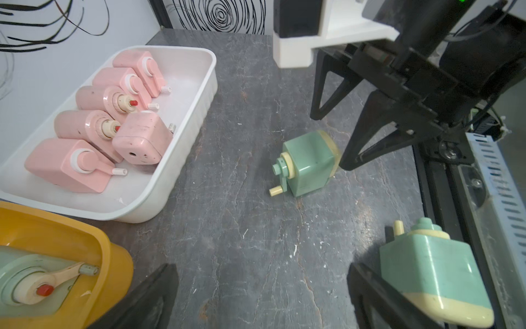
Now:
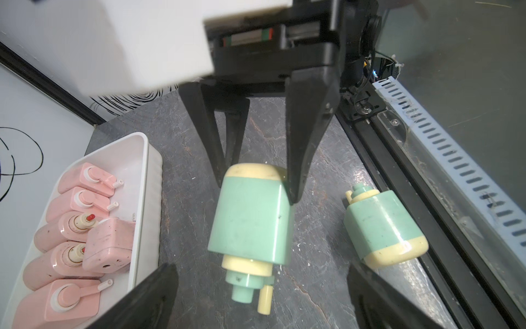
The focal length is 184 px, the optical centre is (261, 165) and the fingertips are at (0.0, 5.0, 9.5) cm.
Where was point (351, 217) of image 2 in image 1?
[408, 246]
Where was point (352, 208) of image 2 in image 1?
[416, 238]
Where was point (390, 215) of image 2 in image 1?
[461, 269]
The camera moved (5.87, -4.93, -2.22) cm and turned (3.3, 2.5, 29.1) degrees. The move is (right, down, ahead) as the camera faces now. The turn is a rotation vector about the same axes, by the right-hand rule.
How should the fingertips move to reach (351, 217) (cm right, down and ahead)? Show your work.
Same point in image 1: (408, 246)
Lens distortion: small
Without the rotation = (408, 246) rotated by (-3.3, -2.5, -29.1) degrees = (420, 176)
Parallax in x = 420 - 351 = 69 px
Pixels from centre = 420 - 261 = 159 px
Depth = (focal length * move right - pixels from centre * move ahead) / parallax = (184 * 5.87 - 159 * (-2.22)) / 69 = (1080.08 - (-352.98)) / 69 = 1433.06 / 69 = 20.8 cm
Right of the camera ~ 10.2 cm
Down from the camera ~ 5.5 cm
Offset = (right, down, depth) - fingertips = (10.2, 5.5, 20.8) - (0.0, 5.0, 9.5) = (10.2, 0.5, 11.3) cm
Between the fingers? no
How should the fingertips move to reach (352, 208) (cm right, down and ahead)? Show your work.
Same point in image 1: (416, 238)
Lens distortion: small
Without the rotation = (416, 238) rotated by (-3.3, -2.5, -29.1) degrees = (422, 166)
Parallax in x = 422 - 352 = 70 px
Pixels from centre = 422 - 261 = 161 px
Depth = (focal length * move right - pixels from centre * move ahead) / parallax = (184 * 5.87 - 161 * (-2.22)) / 70 = (1080.08 - (-357.42)) / 70 = 1437.5 / 70 = 20.5 cm
Right of the camera ~ 10.2 cm
Down from the camera ~ 4.5 cm
Offset = (right, down, depth) - fingertips = (10.2, 4.5, 20.5) - (0.0, 5.0, 9.5) = (10.2, -0.5, 11.0) cm
Between the fingers? no
